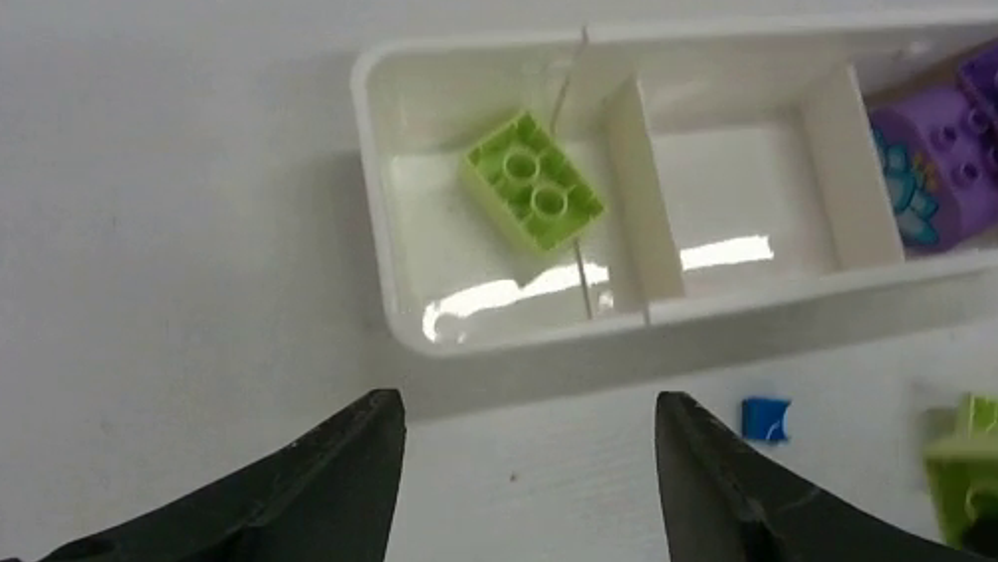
Query: right or left: where does the lime green brick at 518,173 have to go to get to the white tray at 721,141? Format: JSON
Result: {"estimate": "right"}
Query: Check this for me: is the lime green brick at 518,173 wider than 7.2 cm? Format: JSON
Result: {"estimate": false}
